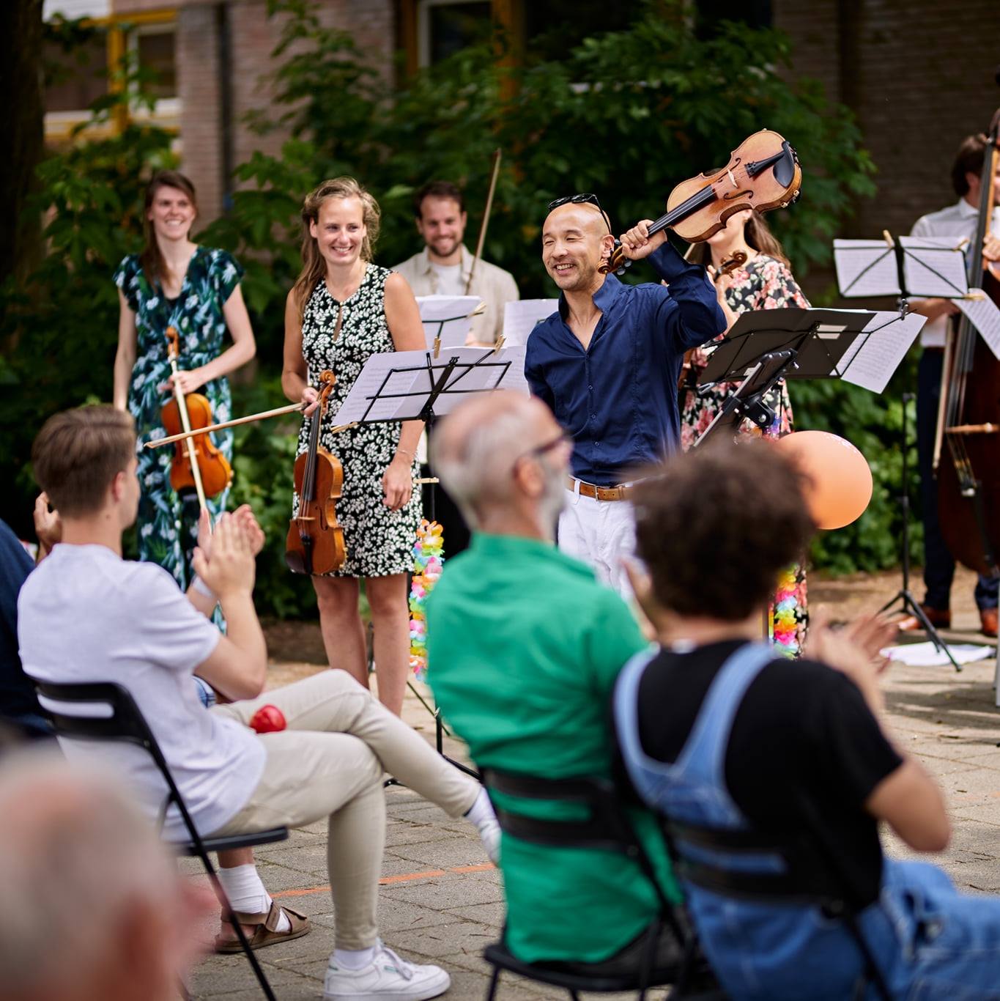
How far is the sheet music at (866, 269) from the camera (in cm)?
1328.9
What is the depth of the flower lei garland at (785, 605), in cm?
1223.4
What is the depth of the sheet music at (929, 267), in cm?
1264.1
